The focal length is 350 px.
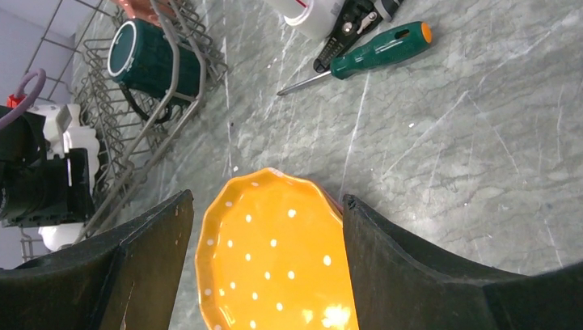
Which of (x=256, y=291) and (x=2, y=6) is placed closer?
(x=256, y=291)

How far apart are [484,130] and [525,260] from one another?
0.090 meters

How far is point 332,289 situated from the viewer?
0.909ft

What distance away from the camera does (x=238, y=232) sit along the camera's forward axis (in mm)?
346

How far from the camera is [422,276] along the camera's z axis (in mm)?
67

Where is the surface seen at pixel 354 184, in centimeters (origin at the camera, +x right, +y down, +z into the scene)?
(5.5, 1.7, 31.0)

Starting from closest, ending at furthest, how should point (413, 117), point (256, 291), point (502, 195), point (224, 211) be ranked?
point (502, 195), point (413, 117), point (256, 291), point (224, 211)

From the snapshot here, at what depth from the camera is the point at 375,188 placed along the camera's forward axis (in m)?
0.298

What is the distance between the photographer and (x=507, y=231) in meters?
0.238

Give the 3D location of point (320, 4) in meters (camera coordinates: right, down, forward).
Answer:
(0.026, -0.144, 0.311)

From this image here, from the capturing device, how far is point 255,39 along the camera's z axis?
0.412 m

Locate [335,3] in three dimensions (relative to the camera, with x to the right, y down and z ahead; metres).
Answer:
(0.041, -0.149, 0.321)

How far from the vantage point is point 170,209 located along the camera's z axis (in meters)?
0.119

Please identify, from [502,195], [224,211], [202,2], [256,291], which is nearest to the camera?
[502,195]

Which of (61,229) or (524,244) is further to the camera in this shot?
(61,229)

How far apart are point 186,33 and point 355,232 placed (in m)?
0.389

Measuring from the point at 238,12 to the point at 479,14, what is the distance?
0.930ft

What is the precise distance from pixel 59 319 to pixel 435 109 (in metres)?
0.274

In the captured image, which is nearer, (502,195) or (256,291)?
(502,195)

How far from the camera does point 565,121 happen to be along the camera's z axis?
0.742 feet

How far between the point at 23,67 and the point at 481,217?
3.020ft

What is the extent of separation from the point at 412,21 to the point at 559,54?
0.109 m

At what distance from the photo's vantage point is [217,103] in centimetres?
44.0
